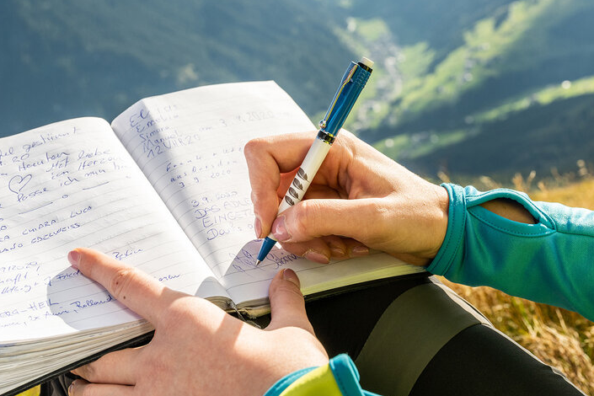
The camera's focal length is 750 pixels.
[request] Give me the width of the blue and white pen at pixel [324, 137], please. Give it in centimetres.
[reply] 1.0
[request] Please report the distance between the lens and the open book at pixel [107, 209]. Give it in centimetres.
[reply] 45.5
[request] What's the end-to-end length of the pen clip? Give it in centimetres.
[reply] 4.2
